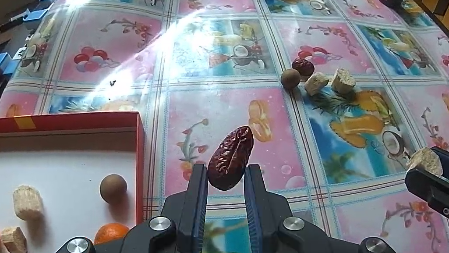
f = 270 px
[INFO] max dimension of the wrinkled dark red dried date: 0.034 meters
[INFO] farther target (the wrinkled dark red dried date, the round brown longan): the round brown longan
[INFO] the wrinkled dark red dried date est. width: 0.016 meters
